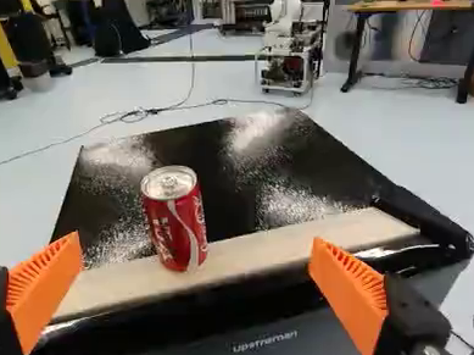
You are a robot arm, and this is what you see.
<question>Give me the width of the red can, please. Use mm. Digits only.</question>
<answer>53</answer>
<question>Could you tell me how long the red can is in the real world in mm? Digits only.</question>
<answer>114</answer>
<question>How far away does the red can sit from the point where this was shot in mm? Digits only.</question>
<answer>271</answer>
